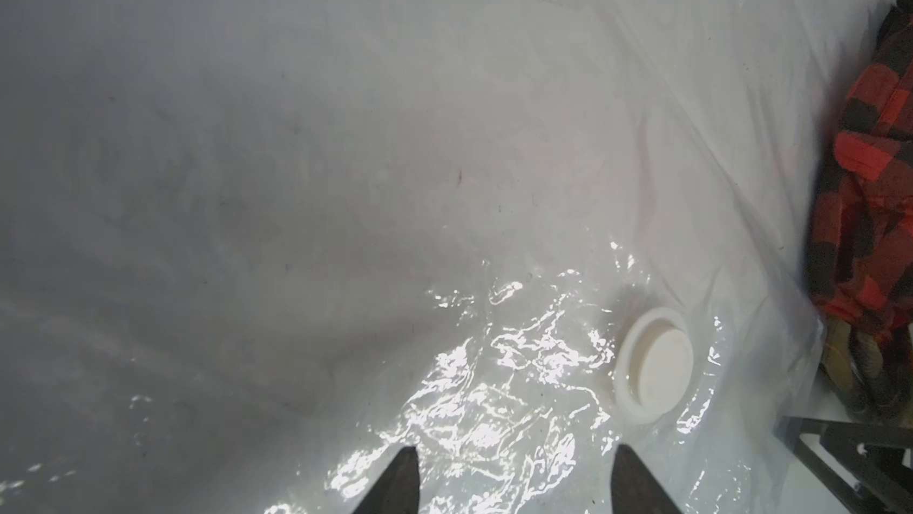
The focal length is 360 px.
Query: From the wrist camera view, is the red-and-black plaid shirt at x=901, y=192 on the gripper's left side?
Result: No
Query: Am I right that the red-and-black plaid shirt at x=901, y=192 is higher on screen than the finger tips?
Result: Yes
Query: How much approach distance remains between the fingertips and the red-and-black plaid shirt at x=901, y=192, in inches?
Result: 6.8 in
